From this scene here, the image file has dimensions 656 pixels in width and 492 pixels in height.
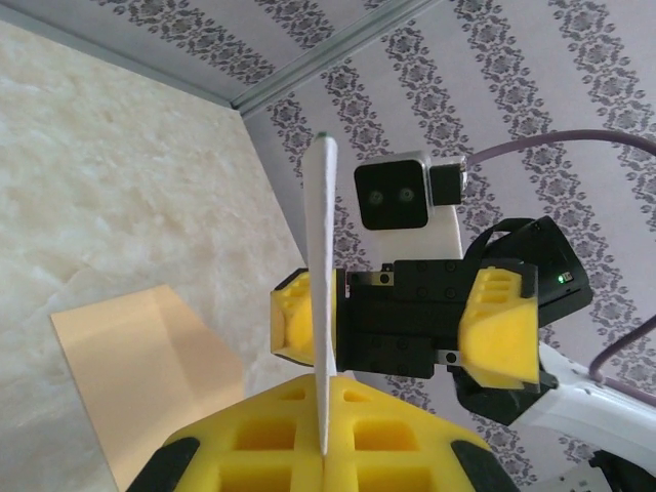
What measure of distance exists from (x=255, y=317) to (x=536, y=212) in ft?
1.737

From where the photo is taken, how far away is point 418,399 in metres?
0.831

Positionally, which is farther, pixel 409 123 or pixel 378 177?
pixel 409 123

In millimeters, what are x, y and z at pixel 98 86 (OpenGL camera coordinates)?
(-259, 190, -466)

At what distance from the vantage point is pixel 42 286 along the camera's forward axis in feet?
1.030

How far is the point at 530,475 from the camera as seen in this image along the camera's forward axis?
764 mm

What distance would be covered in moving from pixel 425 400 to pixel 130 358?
0.642m

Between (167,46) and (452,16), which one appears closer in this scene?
(167,46)

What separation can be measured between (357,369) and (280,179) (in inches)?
26.28

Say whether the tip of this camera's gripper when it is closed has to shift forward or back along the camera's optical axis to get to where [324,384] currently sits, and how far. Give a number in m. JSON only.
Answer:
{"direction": "back", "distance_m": 0.026}

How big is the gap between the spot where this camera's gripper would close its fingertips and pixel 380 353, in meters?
0.153

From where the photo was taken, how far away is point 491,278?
194mm

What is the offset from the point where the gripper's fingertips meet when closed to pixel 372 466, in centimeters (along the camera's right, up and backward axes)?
(0.7, 0.2, 3.4)

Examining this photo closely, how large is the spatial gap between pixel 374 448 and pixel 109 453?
1.038 ft

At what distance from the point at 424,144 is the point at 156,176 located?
19.57 inches

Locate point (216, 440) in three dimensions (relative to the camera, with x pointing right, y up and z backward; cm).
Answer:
(-1.7, -3.1, -6.4)

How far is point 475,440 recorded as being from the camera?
65 mm

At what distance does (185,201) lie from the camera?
1.735 ft

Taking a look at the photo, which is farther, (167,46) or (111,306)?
(167,46)

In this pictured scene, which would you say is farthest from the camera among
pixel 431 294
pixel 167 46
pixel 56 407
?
pixel 167 46

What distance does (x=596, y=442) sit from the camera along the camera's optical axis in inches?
13.59

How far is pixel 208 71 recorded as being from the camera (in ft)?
2.297

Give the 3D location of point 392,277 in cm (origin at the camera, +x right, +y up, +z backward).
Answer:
(4.4, -1.7, -24.9)

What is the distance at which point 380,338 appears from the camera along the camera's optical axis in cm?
24.2

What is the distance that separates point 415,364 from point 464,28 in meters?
0.705

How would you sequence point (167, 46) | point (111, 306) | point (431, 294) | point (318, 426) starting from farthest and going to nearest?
point (167, 46)
point (111, 306)
point (431, 294)
point (318, 426)

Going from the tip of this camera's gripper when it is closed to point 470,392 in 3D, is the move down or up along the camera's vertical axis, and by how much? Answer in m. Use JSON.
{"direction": "down", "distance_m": 0.075}
